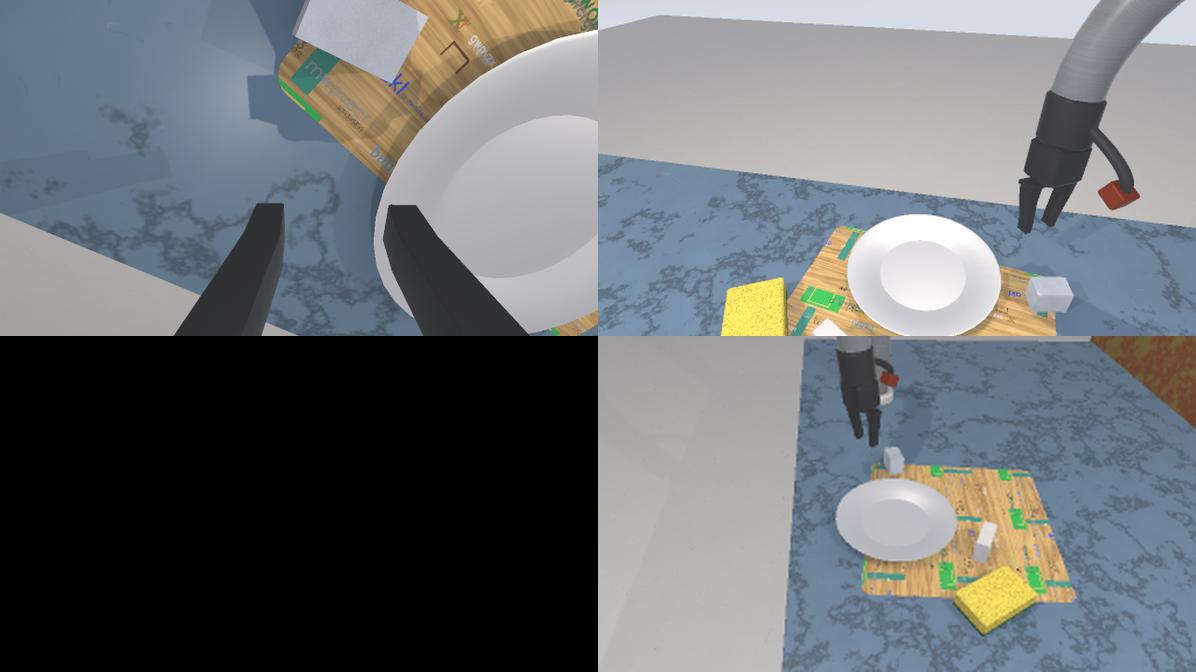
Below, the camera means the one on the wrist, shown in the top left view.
Still short of the plate after the jaws advance 4 centimetres straight ahead? Yes or no? yes
Is the block still farther away than 8.1 centimetres along the line the tool tip is pointing? Yes or no? no
Where is the block vertically relative to where my hand is pointing, in the wrist camera image? Tell me briefly. 5.8 centimetres up in the wrist view.
The plate, left of the hand or right of it? Tell me briefly. The plate? right.
is the block more right than the gripper fingers
Yes or no? yes
